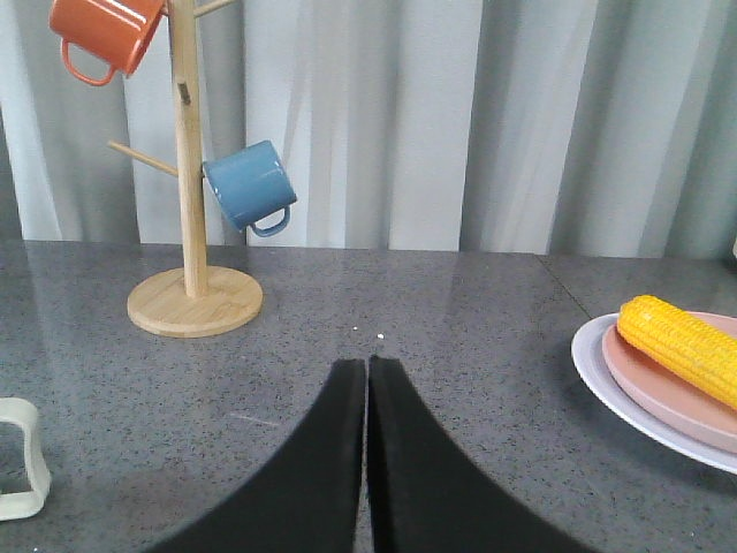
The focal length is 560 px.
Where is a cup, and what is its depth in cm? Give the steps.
Pixel: (249, 181)
Opposite edges: (222, 206), (287, 176)
Size in pixels = √((287 − 222)² + (206 − 176)²) = 72 px
Real size ≈ 6.5 cm
Distance from the camera = focal length × real size ÷ size in pixels = 560 × 6.5 ÷ 72 = 50.6 cm
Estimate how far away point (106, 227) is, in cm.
73.5
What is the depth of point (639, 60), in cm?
68.4
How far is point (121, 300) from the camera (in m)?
0.585
